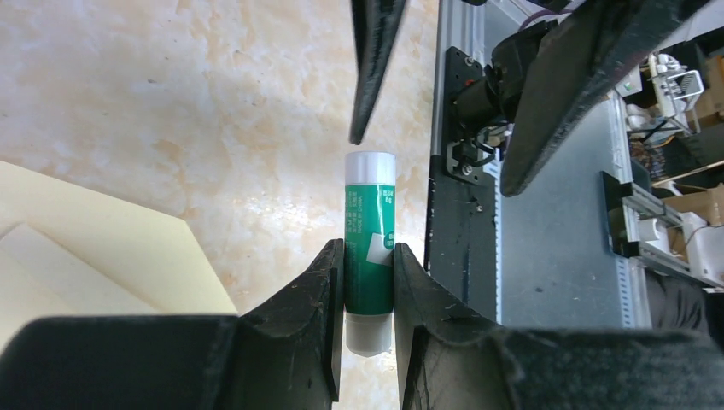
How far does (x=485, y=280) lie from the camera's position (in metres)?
0.467

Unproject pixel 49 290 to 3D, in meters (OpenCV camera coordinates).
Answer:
(-0.203, 0.055, 0.232)

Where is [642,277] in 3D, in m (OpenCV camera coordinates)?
(0.555, 0.146, 0.738)

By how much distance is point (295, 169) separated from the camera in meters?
0.353

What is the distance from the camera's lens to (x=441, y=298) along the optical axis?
0.088 m

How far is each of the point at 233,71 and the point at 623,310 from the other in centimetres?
74.3

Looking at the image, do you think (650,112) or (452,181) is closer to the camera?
(452,181)

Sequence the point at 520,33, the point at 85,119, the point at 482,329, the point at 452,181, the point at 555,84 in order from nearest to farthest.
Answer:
the point at 482,329
the point at 555,84
the point at 85,119
the point at 520,33
the point at 452,181

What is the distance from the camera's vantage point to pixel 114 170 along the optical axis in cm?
26.8

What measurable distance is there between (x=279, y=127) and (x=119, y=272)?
17.9 centimetres

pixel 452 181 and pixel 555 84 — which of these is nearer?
pixel 555 84

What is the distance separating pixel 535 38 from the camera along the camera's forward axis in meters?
0.381

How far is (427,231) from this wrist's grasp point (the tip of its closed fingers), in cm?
29.4

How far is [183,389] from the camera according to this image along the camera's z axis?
31mm

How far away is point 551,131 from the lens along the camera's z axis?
131 mm

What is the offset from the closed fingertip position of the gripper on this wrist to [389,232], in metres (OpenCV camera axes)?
(0.008, -0.009, -0.013)

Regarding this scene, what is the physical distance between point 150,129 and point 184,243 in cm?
9.5

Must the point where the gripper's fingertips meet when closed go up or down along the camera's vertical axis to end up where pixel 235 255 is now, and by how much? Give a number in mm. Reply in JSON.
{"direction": "down", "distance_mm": 23}

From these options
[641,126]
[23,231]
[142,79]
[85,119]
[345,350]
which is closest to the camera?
[23,231]

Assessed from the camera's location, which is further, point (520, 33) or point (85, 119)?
point (520, 33)

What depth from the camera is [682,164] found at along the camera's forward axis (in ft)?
11.004

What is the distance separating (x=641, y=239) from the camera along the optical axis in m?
0.769

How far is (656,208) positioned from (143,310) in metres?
0.969

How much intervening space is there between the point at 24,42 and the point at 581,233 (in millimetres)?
738

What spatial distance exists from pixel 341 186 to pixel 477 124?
0.213 metres

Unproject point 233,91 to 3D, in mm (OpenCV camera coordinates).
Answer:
(-122, -103, 333)

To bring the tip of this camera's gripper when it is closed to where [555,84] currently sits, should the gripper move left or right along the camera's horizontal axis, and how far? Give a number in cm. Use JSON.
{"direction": "right", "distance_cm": 6.9}
